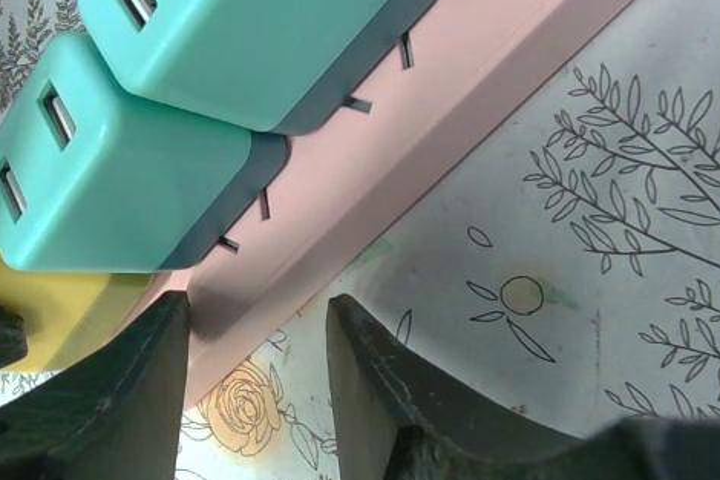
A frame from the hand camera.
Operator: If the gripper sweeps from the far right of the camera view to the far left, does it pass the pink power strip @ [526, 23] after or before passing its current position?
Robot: before
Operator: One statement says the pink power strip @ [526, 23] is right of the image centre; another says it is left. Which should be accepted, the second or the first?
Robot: the first
